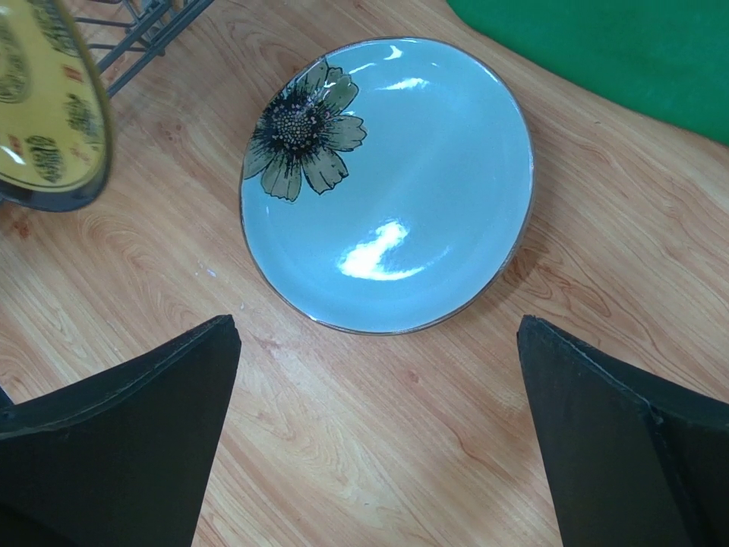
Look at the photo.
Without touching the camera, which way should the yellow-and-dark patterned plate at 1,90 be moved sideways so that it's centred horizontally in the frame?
right
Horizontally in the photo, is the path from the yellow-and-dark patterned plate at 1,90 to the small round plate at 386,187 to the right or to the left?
right
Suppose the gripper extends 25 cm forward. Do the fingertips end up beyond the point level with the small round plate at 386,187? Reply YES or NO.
YES
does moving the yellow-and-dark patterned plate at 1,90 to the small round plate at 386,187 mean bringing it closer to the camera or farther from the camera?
farther
